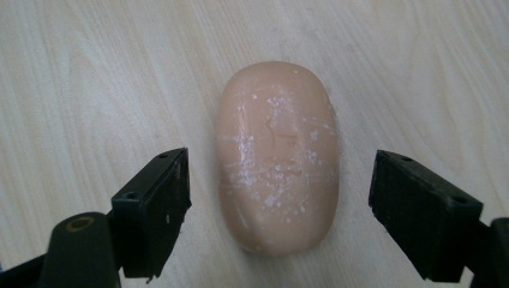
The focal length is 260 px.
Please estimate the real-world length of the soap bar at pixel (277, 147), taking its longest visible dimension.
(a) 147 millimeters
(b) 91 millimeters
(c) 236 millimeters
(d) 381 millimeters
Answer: b
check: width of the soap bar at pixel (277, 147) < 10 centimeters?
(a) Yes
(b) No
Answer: a
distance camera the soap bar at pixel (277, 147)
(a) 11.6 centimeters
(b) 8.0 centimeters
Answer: a
